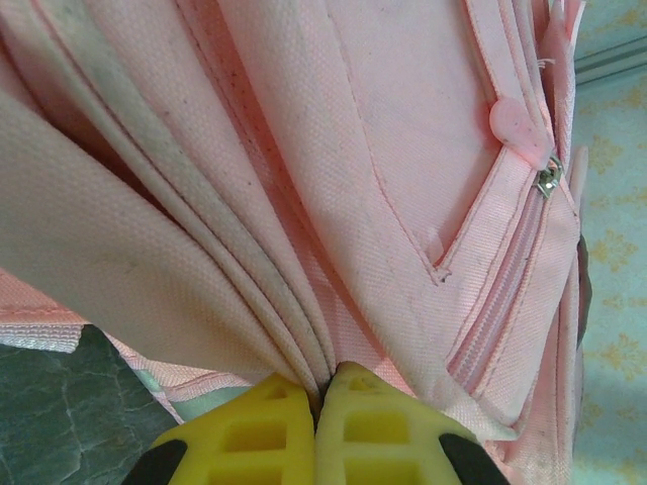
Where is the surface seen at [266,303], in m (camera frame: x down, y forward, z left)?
(0.012, 0.081, 0.011)

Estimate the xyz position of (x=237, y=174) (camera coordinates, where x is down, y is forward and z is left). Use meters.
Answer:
(-0.014, 0.080, 0.016)

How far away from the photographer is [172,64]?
7.3cm

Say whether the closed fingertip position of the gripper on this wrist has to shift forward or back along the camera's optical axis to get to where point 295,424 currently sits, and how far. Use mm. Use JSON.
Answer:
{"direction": "back", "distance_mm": 27}

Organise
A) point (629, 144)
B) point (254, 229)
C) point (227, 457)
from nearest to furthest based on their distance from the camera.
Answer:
1. point (227, 457)
2. point (254, 229)
3. point (629, 144)

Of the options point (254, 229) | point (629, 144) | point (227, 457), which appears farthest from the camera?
point (629, 144)

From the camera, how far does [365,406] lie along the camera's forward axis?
72 millimetres

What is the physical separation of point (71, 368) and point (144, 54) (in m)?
0.093

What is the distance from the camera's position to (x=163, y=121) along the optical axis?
2.83 inches

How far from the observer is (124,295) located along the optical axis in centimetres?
7.6

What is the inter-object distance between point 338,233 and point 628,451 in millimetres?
623

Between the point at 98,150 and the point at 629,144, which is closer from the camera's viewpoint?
the point at 98,150

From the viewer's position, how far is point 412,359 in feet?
0.374

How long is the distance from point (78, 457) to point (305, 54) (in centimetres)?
12.5

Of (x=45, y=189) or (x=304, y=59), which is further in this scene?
(x=304, y=59)

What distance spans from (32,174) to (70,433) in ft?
0.287

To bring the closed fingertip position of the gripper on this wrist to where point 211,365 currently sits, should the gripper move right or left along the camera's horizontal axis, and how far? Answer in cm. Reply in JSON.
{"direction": "left", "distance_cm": 2.5}

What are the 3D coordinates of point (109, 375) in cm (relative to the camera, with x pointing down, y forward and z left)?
(4.1, 12.3, 6.5)

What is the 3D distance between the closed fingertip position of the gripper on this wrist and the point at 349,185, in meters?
0.049

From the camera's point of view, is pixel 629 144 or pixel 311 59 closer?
pixel 311 59

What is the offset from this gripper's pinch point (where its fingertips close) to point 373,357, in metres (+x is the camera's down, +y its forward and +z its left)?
(-0.001, 0.023, -0.015)

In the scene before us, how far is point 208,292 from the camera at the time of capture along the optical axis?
0.076m

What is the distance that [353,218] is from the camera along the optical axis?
0.324 ft

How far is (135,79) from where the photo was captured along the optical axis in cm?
6.9

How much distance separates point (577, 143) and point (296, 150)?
0.654 metres

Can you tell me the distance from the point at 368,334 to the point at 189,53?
85mm

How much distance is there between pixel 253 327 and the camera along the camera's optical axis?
0.265 ft
